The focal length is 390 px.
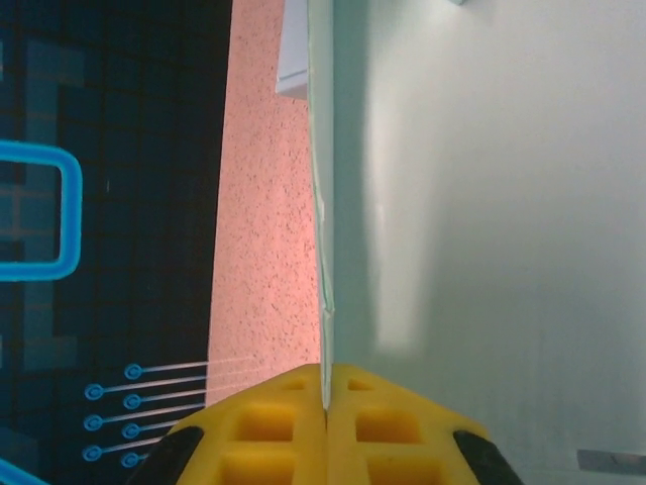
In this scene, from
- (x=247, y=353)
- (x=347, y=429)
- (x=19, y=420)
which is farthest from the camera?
(x=19, y=420)

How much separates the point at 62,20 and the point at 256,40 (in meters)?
0.186

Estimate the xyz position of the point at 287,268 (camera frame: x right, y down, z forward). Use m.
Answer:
(-0.028, 0.020, 0.305)

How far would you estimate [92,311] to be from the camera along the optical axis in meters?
0.421

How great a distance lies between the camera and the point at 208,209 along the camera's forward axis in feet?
1.524

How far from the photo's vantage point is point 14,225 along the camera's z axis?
0.377 meters

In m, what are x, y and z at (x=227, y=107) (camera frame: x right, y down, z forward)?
(-0.109, -0.153, 0.448)

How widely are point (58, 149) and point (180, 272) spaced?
17.6 cm

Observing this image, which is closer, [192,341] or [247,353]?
[247,353]

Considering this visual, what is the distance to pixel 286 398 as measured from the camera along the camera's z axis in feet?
0.239

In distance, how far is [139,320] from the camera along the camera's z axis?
445mm

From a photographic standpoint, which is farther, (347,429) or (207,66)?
(207,66)

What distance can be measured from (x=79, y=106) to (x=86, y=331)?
0.235 m

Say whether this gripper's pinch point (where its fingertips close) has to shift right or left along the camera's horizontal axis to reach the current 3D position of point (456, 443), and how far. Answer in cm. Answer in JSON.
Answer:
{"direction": "right", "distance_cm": 1.9}

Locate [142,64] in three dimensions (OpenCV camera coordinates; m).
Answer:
(-0.189, -0.187, 0.409)

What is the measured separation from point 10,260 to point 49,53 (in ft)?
0.665

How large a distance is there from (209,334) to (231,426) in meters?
0.449

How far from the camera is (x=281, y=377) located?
0.268 feet

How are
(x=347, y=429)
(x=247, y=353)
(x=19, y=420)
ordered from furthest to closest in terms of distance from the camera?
(x=19, y=420), (x=247, y=353), (x=347, y=429)

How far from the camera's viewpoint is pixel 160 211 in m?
0.439

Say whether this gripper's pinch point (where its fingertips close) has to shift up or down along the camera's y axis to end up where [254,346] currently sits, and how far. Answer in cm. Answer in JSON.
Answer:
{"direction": "down", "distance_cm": 6.1}

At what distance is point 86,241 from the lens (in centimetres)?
40.8

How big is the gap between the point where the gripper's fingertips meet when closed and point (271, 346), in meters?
0.244

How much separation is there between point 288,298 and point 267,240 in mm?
61

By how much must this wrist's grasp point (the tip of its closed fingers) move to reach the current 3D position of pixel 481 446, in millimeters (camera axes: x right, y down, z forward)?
(23, -4, -35)

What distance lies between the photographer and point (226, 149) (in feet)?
1.458
